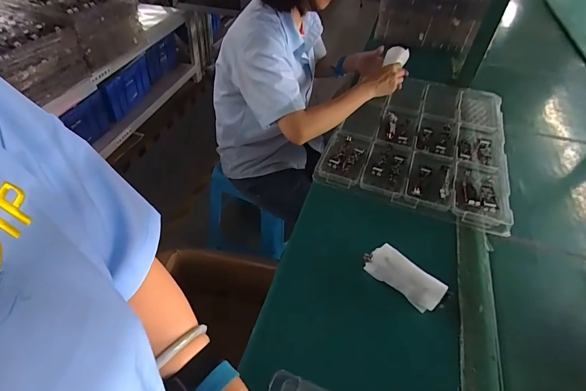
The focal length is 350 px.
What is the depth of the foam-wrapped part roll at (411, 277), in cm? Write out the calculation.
Edge pixels: (366, 254), (437, 305)
True size ≈ 15.0 cm
Size in the image = √((437 - 366)² + (305 - 254)²) = 87 px
Distance = focal length × true size / size in the image = 350 × 15.0 / 87 = 60.3 cm
